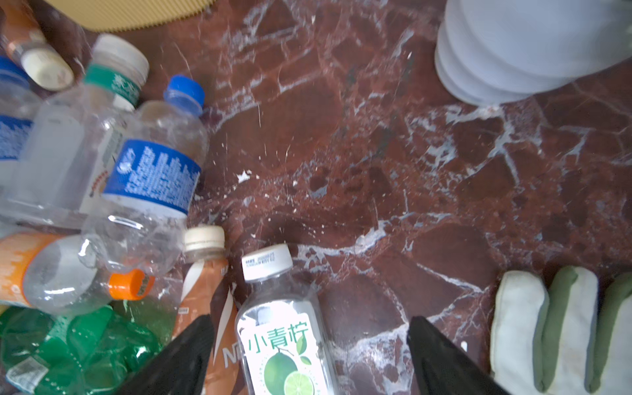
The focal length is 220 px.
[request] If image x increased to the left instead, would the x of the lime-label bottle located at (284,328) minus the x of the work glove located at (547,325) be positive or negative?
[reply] positive
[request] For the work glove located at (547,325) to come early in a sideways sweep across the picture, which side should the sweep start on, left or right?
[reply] right
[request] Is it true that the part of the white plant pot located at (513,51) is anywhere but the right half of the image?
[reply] no
